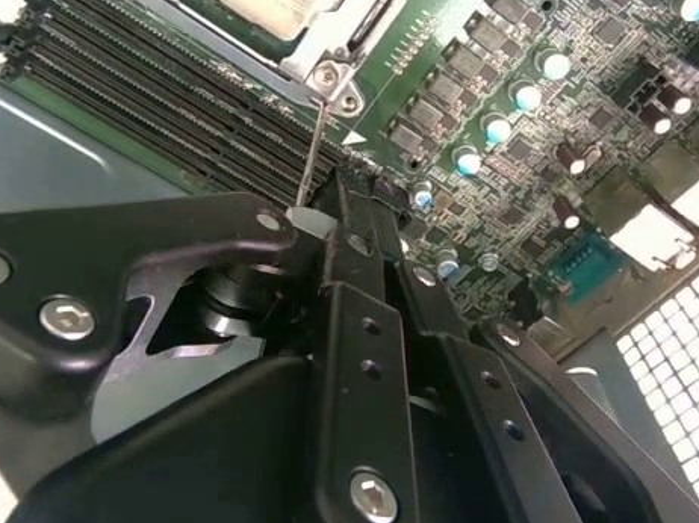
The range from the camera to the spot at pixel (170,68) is 19cm.
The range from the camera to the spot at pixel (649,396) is 19cm.
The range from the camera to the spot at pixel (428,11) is 19cm.
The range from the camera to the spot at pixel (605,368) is 21cm.
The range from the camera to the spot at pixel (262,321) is 11cm.
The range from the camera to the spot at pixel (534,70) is 20cm.
